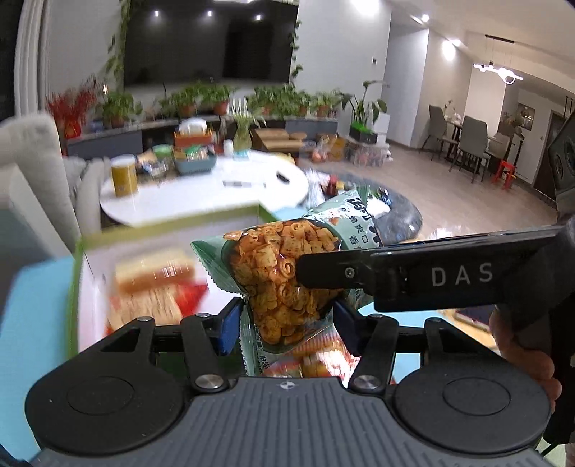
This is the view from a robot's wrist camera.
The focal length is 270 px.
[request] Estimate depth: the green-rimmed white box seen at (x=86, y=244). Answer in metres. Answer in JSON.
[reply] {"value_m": 0.279}
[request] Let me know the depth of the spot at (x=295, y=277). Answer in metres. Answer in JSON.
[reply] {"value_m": 0.138}
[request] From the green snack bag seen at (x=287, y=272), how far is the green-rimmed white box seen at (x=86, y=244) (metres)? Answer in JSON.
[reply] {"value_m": 0.298}
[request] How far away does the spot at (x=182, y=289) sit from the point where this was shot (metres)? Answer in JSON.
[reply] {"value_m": 0.259}
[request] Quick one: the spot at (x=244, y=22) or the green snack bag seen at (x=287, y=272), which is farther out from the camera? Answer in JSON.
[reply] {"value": "spot at (x=244, y=22)"}
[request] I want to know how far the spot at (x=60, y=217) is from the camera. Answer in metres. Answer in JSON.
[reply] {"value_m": 0.405}
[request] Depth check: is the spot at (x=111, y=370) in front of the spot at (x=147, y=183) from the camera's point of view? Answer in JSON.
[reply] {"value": true}
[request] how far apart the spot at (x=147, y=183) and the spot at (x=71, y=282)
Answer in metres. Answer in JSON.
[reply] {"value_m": 0.712}
